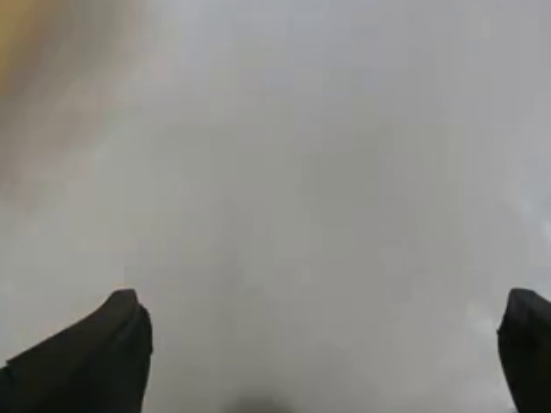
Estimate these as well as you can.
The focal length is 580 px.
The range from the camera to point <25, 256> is 23 centimetres.
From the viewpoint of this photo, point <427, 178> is 23 centimetres away.
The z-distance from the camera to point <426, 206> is 24 centimetres.
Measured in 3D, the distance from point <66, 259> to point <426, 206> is 15 centimetres.
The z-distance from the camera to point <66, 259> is 23 centimetres.
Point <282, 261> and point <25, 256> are 10 centimetres apart.
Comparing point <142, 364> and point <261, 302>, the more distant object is point <261, 302>.
